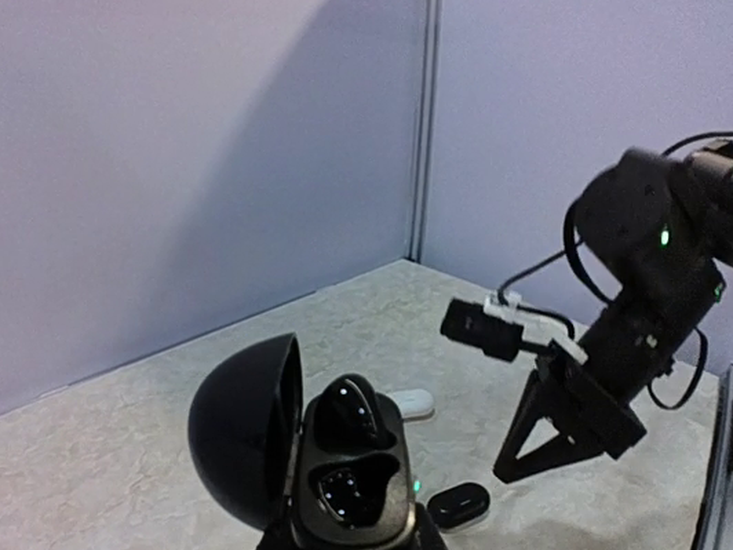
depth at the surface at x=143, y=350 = 64 centimeters
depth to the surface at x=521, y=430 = 29 centimeters
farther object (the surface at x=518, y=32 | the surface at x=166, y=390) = The surface at x=518, y=32
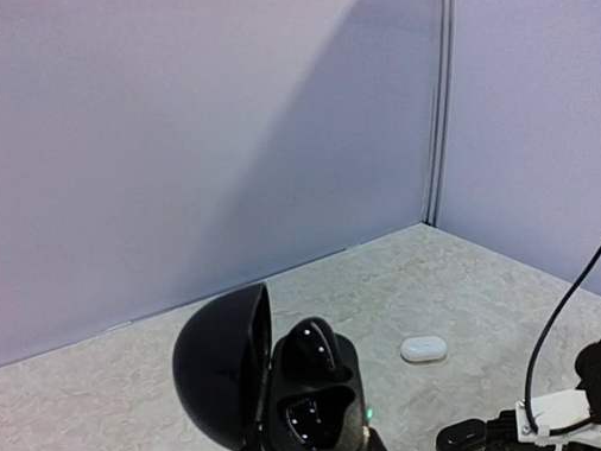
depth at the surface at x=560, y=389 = 44 centimeters
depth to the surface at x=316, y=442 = 7 centimeters
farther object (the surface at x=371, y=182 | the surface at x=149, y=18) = The surface at x=371, y=182
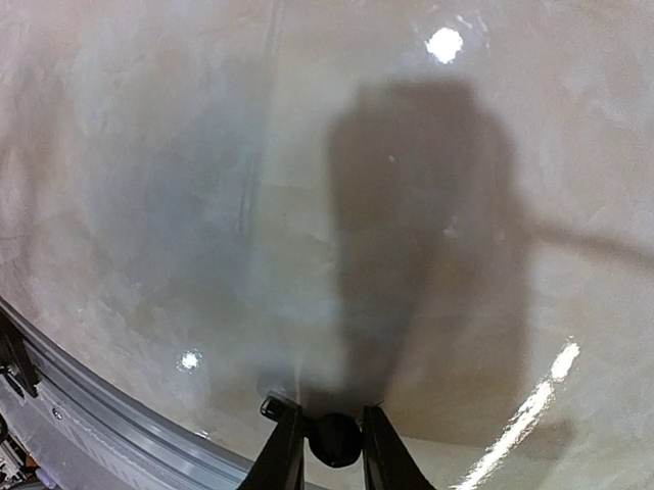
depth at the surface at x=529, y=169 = 6 centimeters
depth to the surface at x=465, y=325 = 8 centimeters
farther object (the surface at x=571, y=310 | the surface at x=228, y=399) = The surface at x=228, y=399
